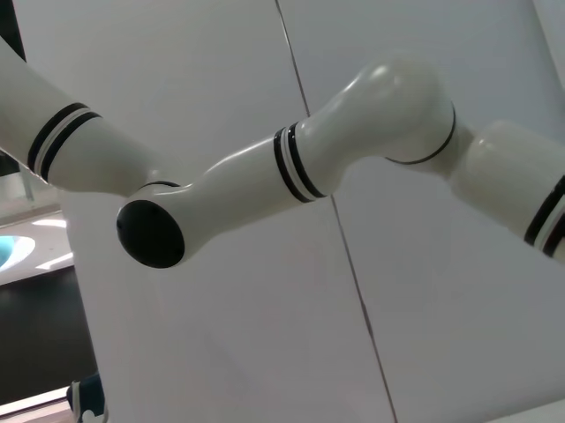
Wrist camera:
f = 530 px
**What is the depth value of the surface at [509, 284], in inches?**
30.8 in

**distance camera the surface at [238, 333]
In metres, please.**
0.757 m

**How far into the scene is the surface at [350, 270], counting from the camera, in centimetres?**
77.3 cm

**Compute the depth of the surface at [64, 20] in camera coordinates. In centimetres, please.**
78.4 cm

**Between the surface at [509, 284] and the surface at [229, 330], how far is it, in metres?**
0.411 m

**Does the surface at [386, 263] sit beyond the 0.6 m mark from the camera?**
yes

